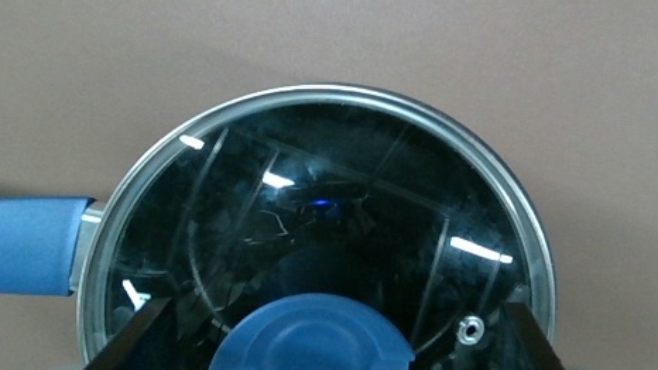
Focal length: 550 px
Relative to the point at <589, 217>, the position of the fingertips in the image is lower.
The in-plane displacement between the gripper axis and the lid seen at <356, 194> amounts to 0 cm right and 3 cm up.
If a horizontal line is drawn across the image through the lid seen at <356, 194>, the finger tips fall below it.
